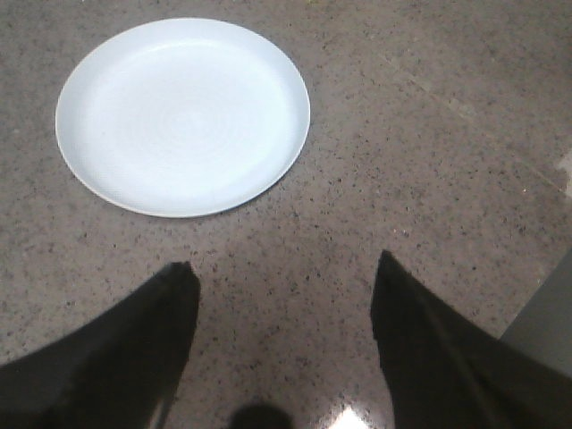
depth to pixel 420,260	0.302 m.
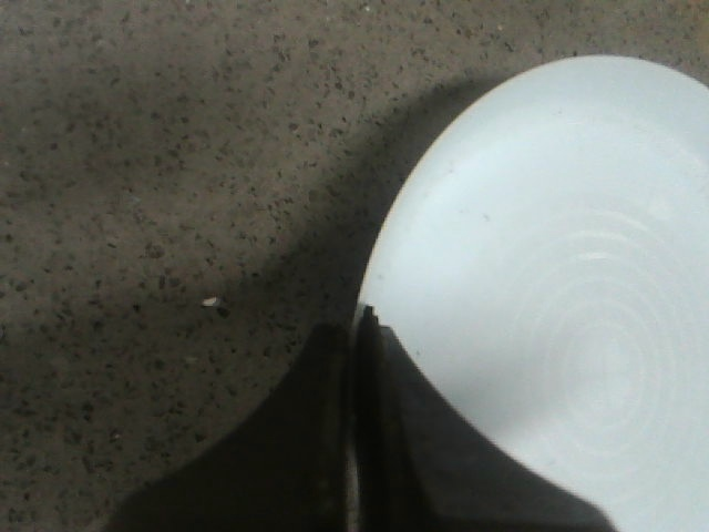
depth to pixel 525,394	0.177 m.
